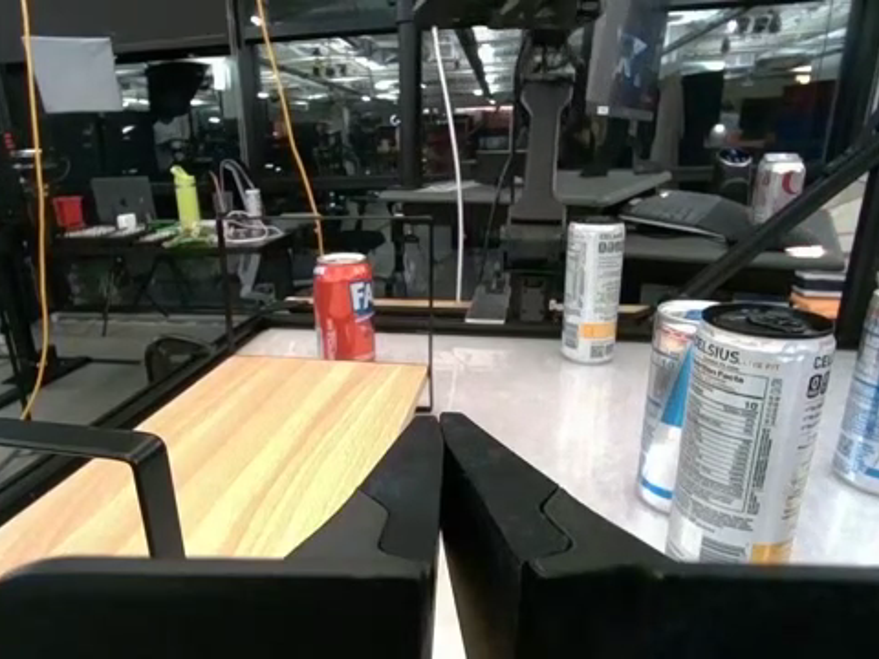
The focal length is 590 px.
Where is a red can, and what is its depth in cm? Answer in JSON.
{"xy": [345, 310], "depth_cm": 64.1}
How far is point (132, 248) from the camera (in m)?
2.07
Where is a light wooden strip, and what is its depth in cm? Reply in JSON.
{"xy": [284, 427], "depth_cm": 43.2}
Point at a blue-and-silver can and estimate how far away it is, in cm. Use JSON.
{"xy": [678, 313], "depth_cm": 37.2}
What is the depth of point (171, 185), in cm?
251.1
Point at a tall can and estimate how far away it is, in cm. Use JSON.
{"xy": [764, 346], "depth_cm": 25.5}
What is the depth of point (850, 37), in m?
2.99
